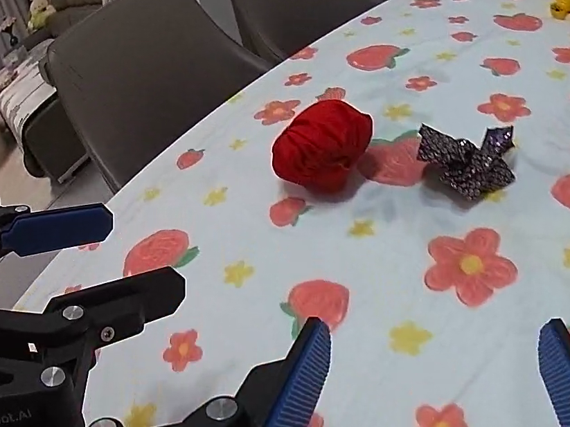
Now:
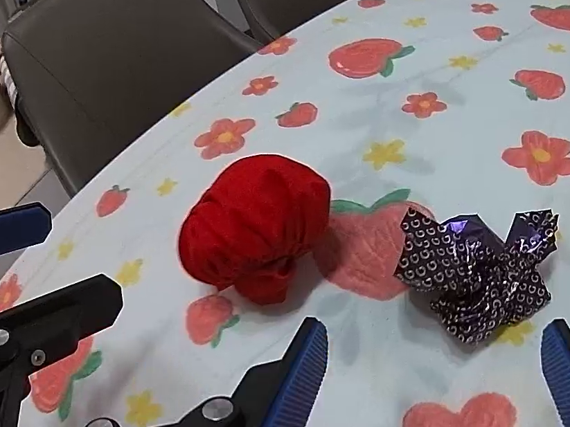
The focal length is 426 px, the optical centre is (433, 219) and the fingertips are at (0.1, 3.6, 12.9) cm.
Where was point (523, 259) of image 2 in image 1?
[494, 148]
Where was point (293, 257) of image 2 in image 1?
[350, 160]
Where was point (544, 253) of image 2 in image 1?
[507, 146]
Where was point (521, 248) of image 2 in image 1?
[492, 142]
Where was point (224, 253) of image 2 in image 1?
[313, 149]
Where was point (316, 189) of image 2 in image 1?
[364, 117]
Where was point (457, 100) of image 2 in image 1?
[444, 79]
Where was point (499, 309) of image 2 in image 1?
[482, 174]
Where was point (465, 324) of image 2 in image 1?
[462, 182]
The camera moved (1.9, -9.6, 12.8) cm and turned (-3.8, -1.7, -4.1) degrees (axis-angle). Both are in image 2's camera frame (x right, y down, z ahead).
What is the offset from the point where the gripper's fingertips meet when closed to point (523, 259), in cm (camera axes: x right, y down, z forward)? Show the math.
Match in image 1: (494, 148)
Lens distortion: small
With the camera's turn undone = (494, 148) rotated by (3.8, 1.7, 4.1) degrees = (514, 123)
Disparity in y = 123 − 259 = -136 px
Pixels from centre = 123 − 219 = -96 px
Depth = (focal length × move down − pixels from centre × move ahead) ÷ disparity = (426 × (-9.6) − (-96) × 12.8) ÷ (-136) = (-4089.6 − (-1228.8)) ÷ (-136) = -2860.8 ÷ (-136) = 21.0 cm
Right of the camera ≈ 4.6 cm
Down from the camera ≈ 2.0 cm
Offset = (right, down, depth) − fingertips = (4.6, 2.0, 21.0) − (0.1, 3.6, 12.9) = (4.5, -1.6, 8.1) cm
Is that point where the fingertips would close? no
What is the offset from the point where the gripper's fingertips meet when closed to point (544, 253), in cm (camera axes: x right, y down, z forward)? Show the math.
Match in image 1: (507, 146)
Lens distortion: small
With the camera's turn undone = (507, 146) rotated by (3.8, 1.7, 4.1) degrees = (527, 122)
Disparity in y = 122 − 253 = -131 px
Pixels from centre = 122 − 219 = -97 px
Depth = (focal length × move down − pixels from centre × move ahead) ÷ disparity = (426 × (-9.6) − (-97) × 12.8) ÷ (-131) = (-4089.6 − (-1241.6)) ÷ (-131) = -2848 ÷ (-131) = 21.7 cm
Right of the camera = (x − centre x) × depth ÷ focal length = (544 − 433) × 21.7 ÷ 426 = 5.7 cm
Down from the camera = (y − centre y) × depth ÷ focal length = (253 − 219) × 21.7 ÷ 426 = 1.7 cm
Offset = (right, down, depth) − fingertips = (5.7, 1.7, 21.7) − (0.1, 3.6, 12.9) = (5.6, -1.9, 8.8) cm
Is that point where the fingertips would close? no
